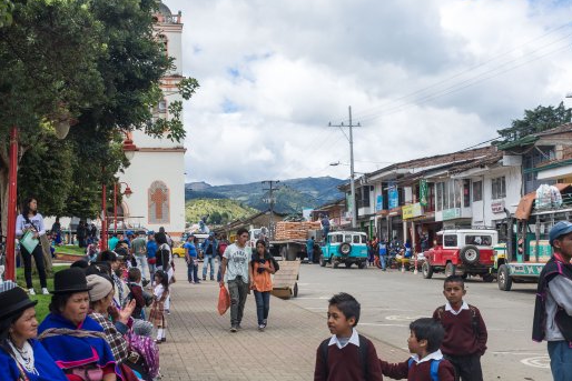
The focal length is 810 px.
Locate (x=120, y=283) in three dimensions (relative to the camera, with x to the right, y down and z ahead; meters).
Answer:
(-1.86, 1.05, 9.04)

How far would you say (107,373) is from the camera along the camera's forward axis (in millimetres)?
5000

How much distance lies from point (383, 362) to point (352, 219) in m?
53.0

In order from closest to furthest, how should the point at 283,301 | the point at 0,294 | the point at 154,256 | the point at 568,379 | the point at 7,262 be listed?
the point at 0,294 < the point at 568,379 < the point at 7,262 < the point at 283,301 < the point at 154,256

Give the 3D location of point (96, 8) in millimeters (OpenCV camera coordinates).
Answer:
(-3182, -3050, 13729)

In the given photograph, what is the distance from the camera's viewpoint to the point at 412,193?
54.0 m

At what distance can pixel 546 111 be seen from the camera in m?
56.8

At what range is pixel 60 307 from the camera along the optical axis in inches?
193

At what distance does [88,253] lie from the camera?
23686 mm

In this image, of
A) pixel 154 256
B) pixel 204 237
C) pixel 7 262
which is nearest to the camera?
pixel 7 262

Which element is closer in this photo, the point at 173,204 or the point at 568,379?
the point at 568,379

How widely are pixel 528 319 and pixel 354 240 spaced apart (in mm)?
26422

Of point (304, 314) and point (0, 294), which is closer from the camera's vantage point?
point (0, 294)

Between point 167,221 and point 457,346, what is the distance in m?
64.5

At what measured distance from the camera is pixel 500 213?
41464 millimetres

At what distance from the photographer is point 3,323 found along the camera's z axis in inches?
166

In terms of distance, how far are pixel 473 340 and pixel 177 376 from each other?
403 centimetres

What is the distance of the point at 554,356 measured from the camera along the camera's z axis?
596 centimetres

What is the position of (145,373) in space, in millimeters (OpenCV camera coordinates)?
(-1104, 1440, 6279)

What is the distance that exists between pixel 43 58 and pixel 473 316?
20.8ft

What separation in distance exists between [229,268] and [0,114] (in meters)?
5.08

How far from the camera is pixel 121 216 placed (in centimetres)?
6207

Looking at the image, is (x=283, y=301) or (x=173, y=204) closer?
(x=283, y=301)
